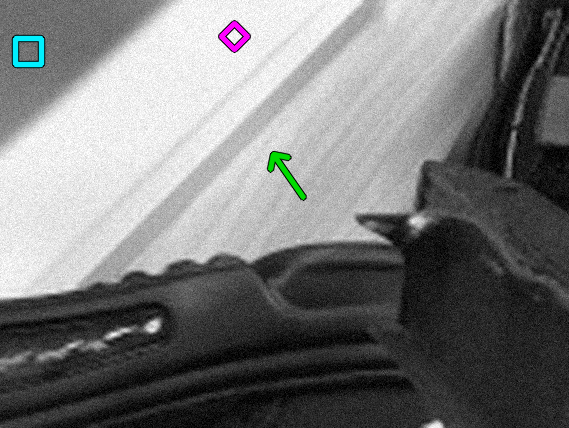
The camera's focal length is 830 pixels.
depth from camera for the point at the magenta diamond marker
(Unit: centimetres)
28.9 cm.
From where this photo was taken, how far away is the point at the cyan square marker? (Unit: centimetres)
27.1 cm.
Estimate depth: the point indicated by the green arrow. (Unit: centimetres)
27.0 cm.
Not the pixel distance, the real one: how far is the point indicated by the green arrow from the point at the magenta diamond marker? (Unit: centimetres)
4.8 cm.
